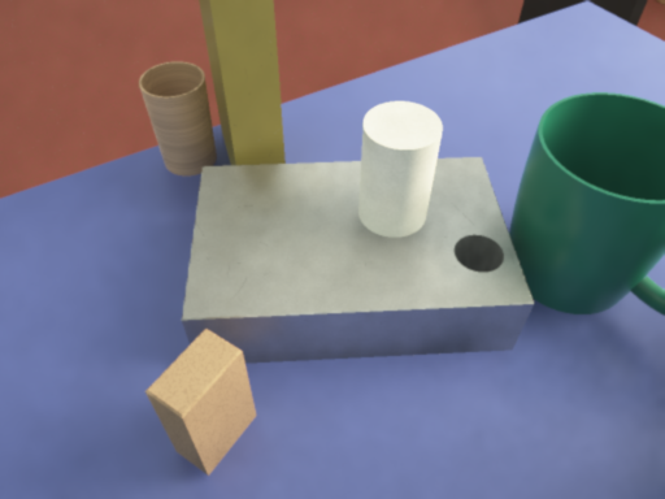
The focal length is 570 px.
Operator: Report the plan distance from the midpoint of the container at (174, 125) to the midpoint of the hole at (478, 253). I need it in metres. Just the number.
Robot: 0.183
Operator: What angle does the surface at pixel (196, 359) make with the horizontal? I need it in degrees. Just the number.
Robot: 0
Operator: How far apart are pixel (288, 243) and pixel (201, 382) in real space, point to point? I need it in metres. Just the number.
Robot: 0.082
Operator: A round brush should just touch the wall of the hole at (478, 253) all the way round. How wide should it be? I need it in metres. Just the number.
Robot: 0.022
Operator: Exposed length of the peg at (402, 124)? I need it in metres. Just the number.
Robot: 0.050
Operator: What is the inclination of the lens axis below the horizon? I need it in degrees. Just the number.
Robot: 49
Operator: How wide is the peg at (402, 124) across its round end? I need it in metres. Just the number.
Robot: 0.031
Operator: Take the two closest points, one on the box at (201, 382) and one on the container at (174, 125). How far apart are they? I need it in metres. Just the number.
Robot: 0.143
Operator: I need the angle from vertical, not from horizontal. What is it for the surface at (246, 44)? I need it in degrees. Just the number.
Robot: 0
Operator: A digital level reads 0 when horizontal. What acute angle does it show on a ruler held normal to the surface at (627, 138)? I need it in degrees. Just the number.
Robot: 1
